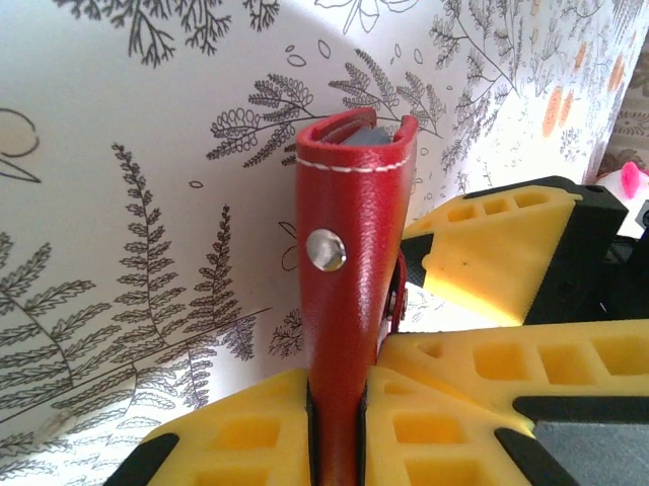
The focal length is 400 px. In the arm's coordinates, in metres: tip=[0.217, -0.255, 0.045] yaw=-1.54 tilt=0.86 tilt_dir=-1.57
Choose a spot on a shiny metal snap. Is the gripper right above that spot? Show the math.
Shiny metal snap: pixel (326, 247)
Spot straight below the gripper: (246, 330)
Offset right in the image ≈ -0.013 m (measured parallel to the ground, though from here the point appears right of the landing spot)
Offset up in the image ≈ 0.045 m
Image right, in the arm's axes = (cos(yaw), sin(yaw)) = (cos(-1.54), sin(-1.54)) = (0.031, -1.000)
Image up, in the arm's axes = (-sin(yaw), cos(yaw)) = (1.000, 0.031)
Move = offset right × image right + offset up × image up = -0.013 × (0.031, -1.000) + 0.045 × (1.000, 0.031) = (0.045, 0.014) m
New position = tip + move = (0.217, -0.255) + (0.045, 0.014) = (0.262, -0.241) m
Length of the move = √(0.045² + 0.014²) = 0.047 m
Lined up (within 0.02 m)? 0.047 ≥ 0.02, so no
